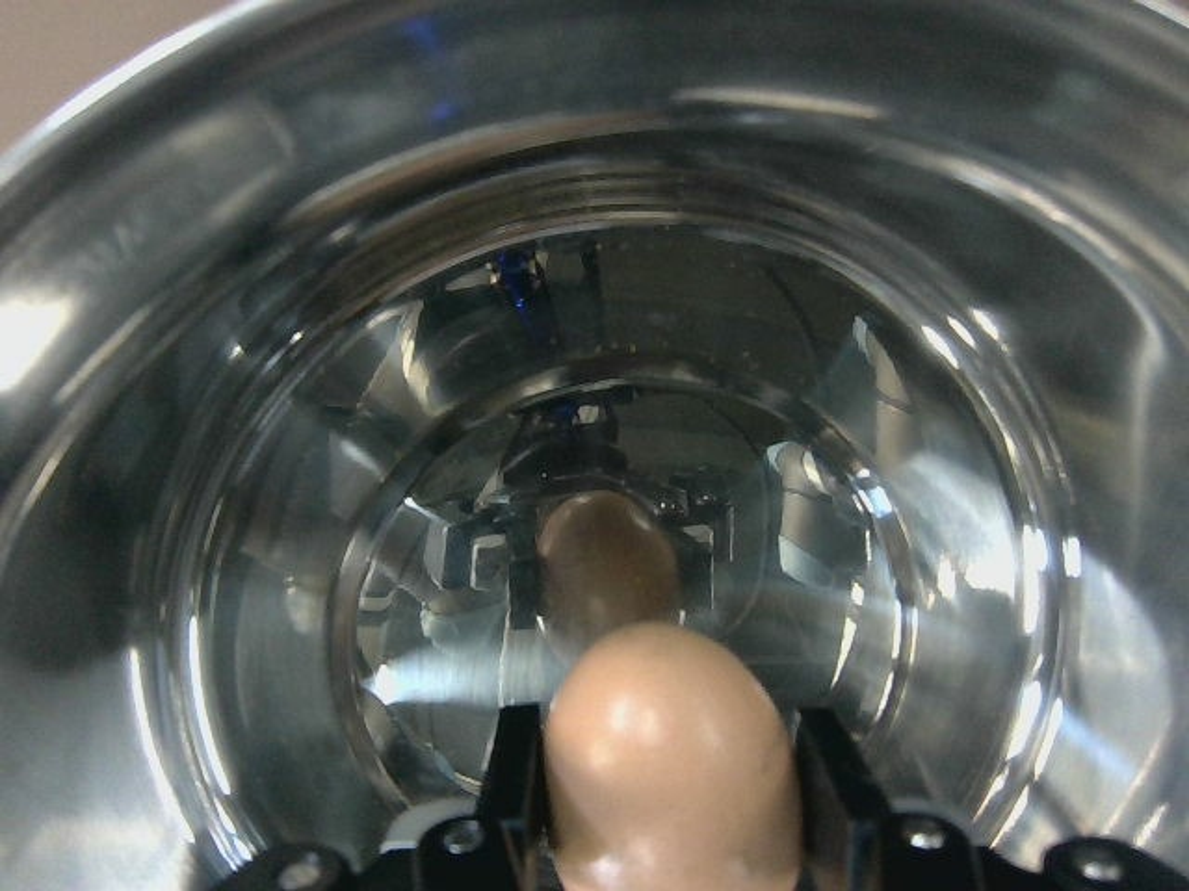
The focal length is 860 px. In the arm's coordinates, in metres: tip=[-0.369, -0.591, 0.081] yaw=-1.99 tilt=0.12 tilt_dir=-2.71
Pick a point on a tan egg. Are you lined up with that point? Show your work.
Tan egg: at (675, 793)
Going straight down, the gripper lands at: (666, 756)
Offset right in the picture ≈ -0.004 m
Offset up in the picture ≈ 0.012 m, ignoring height (the point only appears below the landing spot because of the viewpoint)
Picture right, in the arm's axes = (cos(yaw), sin(yaw)) = (cos(-1.99), sin(-1.99)) = (-0.407, -0.913)
Picture up, in the arm's axes = (-sin(yaw), cos(yaw)) = (0.913, -0.407)
Move = offset right · picture right + offset up · picture up = -0.004 · (-0.407, -0.913) + 0.012 · (0.913, -0.407) = (0.013, -0.001) m
Target = tip + move = (-0.369, -0.591) + (0.013, -0.001) = (-0.356, -0.592) m
Length of the move = √(0.013² + (-0.001)²) = 0.013 m
Lined up (within 0.02 m)? 0.013 < 0.02, so yes
